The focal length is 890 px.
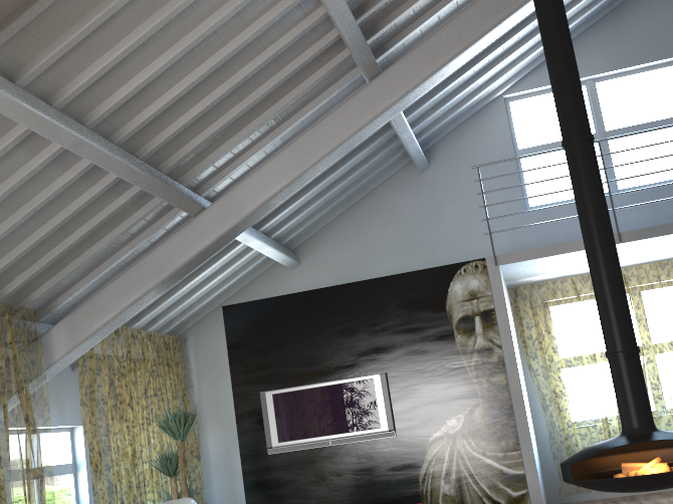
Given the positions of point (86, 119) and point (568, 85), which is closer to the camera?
point (86, 119)

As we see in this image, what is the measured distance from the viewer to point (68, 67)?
568cm

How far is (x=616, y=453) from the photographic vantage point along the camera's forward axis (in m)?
6.83

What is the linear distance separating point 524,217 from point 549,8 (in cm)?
394

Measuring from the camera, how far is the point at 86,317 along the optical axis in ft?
26.6

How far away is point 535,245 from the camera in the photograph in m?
10.5

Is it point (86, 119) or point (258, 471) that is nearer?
point (86, 119)

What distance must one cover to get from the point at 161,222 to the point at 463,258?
3.98m

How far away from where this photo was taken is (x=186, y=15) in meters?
5.96

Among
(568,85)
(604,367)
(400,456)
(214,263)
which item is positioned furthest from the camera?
(604,367)

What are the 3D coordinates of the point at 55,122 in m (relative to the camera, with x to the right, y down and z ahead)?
(-1.79, -0.82, 5.63)

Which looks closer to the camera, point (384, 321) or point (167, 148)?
point (167, 148)

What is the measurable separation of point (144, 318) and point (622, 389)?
5596mm

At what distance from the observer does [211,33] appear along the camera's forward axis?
20.7ft

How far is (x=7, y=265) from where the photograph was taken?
7.20m

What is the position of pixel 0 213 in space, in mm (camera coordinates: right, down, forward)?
(-2522, -290, 6616)

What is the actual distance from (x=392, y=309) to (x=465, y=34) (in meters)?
2.87

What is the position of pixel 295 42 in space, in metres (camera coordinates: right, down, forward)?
(-0.33, -1.67, 7.12)

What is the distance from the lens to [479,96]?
423 inches

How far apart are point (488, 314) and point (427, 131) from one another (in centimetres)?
267

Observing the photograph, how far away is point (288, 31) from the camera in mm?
6919

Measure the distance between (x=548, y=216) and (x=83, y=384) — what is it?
10095 mm

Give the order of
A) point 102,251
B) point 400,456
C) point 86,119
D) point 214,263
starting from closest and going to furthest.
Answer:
point 86,119
point 102,251
point 400,456
point 214,263
